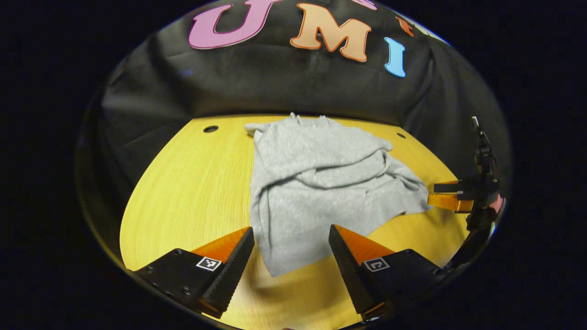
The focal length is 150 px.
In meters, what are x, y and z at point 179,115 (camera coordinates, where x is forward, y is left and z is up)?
(0.421, 0.460, 0.240)

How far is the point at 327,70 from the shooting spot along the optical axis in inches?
16.82

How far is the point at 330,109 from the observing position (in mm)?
553

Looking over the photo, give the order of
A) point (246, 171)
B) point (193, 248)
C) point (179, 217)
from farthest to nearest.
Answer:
point (246, 171) → point (179, 217) → point (193, 248)

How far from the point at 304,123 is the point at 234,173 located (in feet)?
1.045

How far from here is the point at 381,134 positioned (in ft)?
1.712

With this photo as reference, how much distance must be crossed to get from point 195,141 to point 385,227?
504 mm

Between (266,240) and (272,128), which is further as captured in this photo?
(272,128)

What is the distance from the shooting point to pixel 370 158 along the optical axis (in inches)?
12.54

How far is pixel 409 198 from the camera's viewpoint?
0.773 feet

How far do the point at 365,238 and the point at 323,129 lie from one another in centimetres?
39.6

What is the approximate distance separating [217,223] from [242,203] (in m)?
0.056

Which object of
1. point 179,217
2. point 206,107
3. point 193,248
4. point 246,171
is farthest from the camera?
point 206,107

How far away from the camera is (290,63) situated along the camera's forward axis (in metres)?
0.388

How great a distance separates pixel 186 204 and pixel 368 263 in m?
0.263

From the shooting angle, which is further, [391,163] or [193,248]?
[391,163]

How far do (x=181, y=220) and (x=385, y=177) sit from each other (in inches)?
15.86

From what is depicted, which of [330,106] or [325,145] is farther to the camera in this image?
[330,106]

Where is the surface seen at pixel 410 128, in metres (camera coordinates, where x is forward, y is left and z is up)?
(0.658, -0.725, 0.280)

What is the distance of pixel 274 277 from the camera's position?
12.9cm

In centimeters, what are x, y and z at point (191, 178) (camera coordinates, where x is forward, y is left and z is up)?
(23.9, 20.2, -2.4)

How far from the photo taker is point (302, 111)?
54.2cm

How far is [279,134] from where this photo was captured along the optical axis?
32.6 cm
